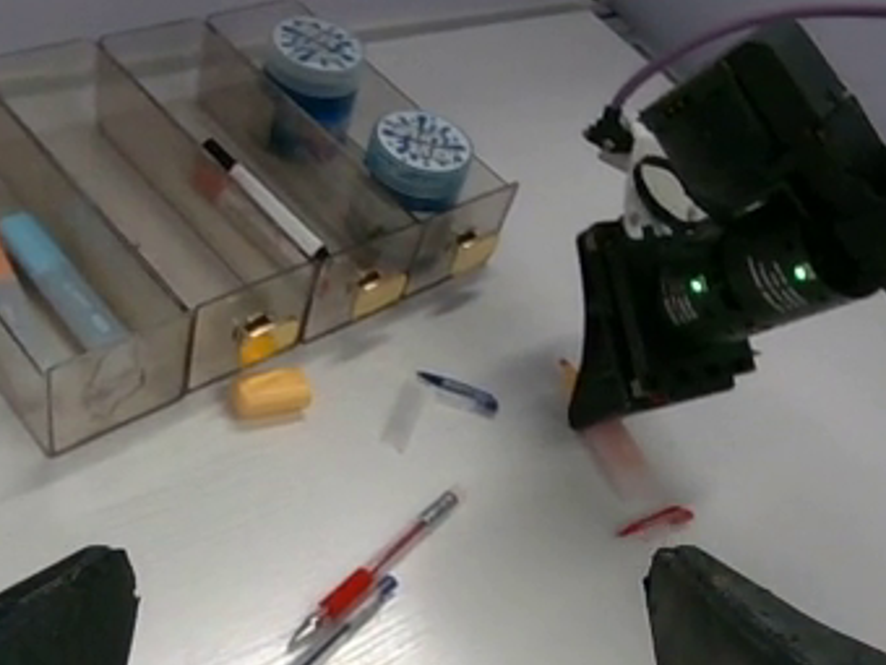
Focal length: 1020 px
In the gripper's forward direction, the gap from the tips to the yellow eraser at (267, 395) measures 28.0 centimetres.
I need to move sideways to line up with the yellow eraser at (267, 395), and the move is 7.7 centimetres left.
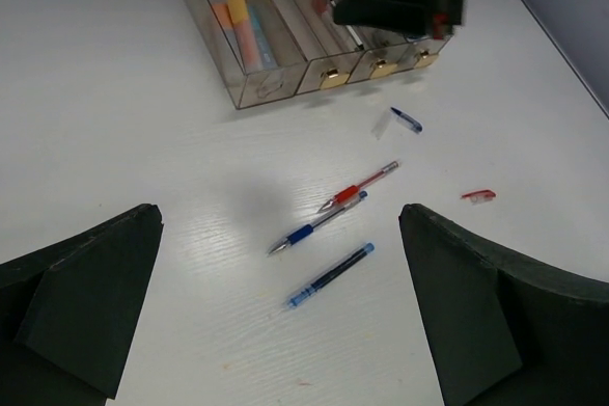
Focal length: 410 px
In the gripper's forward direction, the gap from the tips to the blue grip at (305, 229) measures 13.6 centimetres.
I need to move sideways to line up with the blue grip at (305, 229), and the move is 1.7 centimetres right.
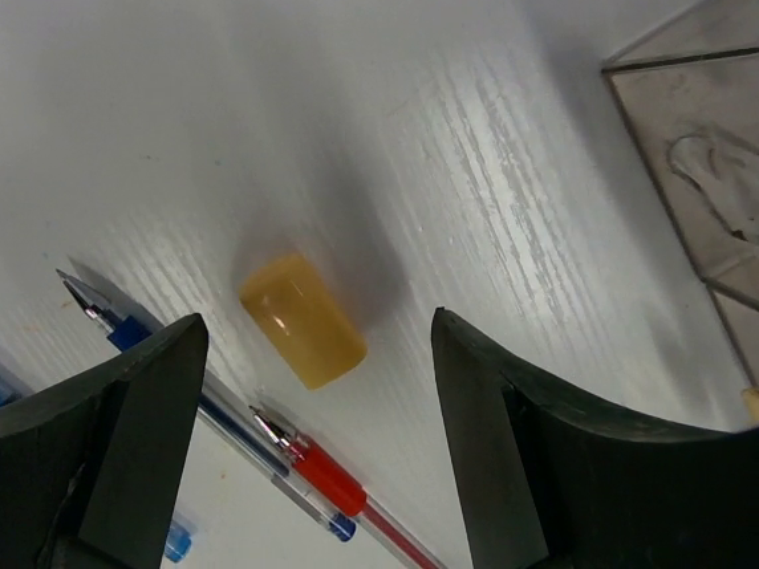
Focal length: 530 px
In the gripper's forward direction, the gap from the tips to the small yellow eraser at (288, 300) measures 0.8 centimetres.
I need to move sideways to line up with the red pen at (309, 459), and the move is 0.4 centimetres left.
